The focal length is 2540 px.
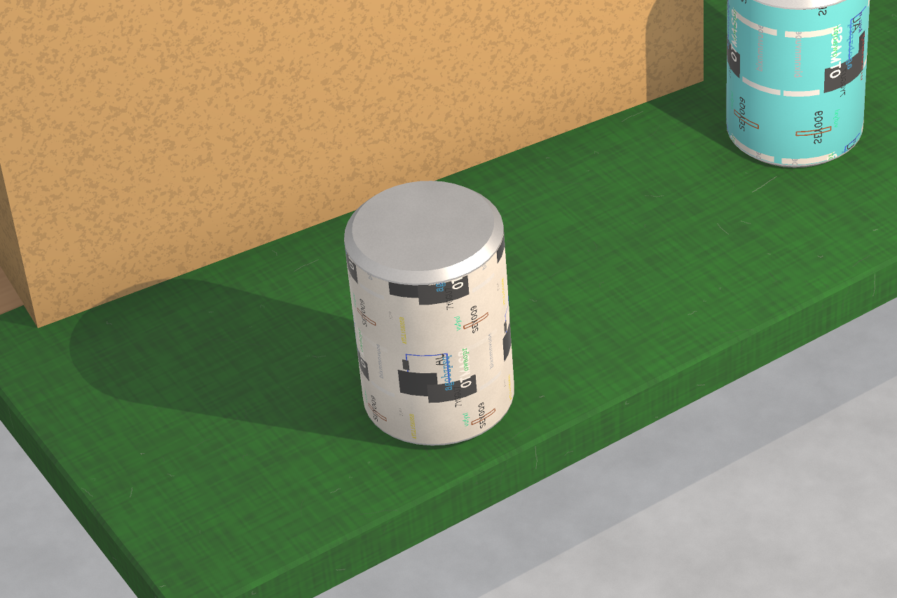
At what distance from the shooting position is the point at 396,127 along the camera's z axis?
134.3cm

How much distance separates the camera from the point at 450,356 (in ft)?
3.871

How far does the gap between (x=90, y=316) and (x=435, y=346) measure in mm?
225

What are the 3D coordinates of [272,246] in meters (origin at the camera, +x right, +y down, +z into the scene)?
(-0.093, -0.028, 1.344)

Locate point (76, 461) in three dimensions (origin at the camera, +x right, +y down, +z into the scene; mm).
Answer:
(-180, 78, 1230)

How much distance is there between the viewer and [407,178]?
1367 millimetres

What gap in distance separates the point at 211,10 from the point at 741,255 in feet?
0.985

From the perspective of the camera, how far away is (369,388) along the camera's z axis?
1.215 metres

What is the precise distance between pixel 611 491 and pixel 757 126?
969mm

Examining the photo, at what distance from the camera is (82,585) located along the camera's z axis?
2239mm

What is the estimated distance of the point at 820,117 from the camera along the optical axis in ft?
4.397

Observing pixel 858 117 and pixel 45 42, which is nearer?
pixel 45 42

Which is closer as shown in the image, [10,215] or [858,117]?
[10,215]

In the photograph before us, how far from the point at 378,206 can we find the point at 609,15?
0.244 m

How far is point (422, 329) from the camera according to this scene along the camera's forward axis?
1.168m

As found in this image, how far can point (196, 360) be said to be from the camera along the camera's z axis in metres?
1.280
